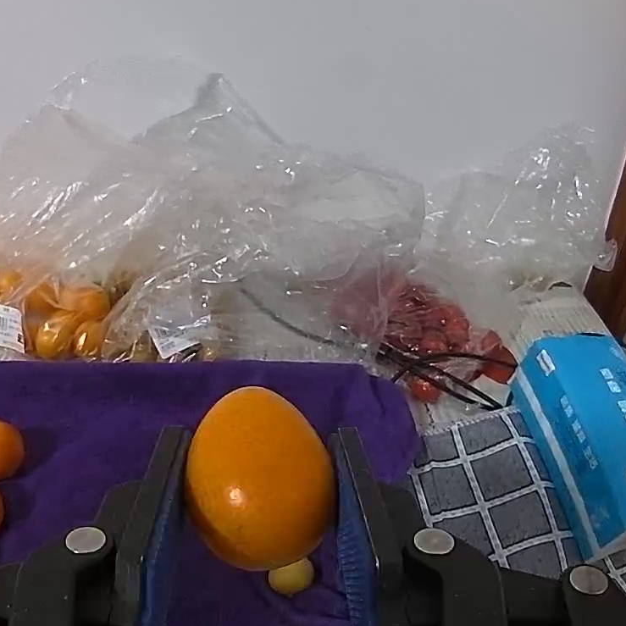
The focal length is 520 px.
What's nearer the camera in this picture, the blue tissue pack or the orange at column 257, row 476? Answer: The orange.
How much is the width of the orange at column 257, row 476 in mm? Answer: About 31 mm.
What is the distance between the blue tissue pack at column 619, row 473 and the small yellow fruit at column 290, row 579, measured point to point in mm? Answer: About 209 mm.
